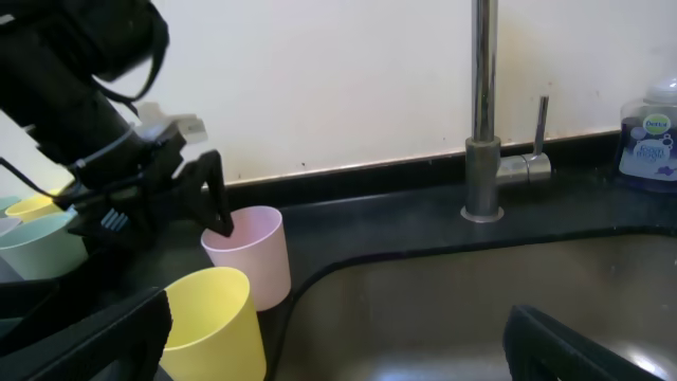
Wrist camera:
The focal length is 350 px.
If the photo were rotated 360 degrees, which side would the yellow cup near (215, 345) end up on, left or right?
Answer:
left
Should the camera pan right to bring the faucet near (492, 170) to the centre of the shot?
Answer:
yes
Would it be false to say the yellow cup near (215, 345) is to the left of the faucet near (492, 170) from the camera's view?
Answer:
no
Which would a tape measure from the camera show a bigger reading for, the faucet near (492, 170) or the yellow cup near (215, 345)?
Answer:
the faucet
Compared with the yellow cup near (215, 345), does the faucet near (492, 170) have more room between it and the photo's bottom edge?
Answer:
yes
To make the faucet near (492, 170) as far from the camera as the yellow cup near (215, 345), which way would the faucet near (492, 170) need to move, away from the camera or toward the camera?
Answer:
toward the camera
